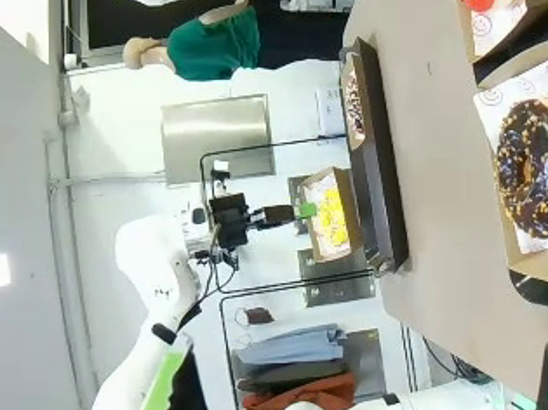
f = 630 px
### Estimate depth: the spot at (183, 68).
2.989 meters

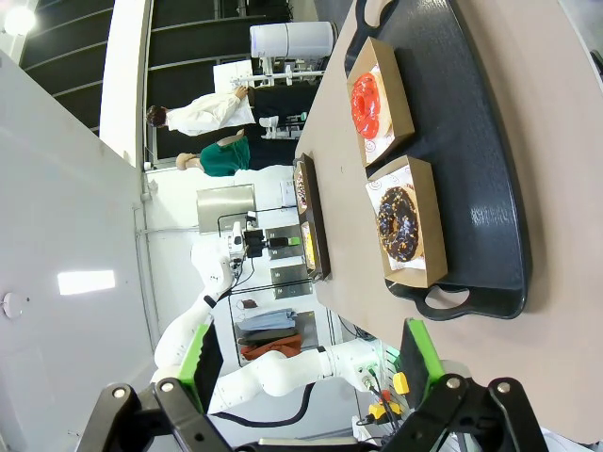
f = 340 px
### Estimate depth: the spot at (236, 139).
2.950 meters

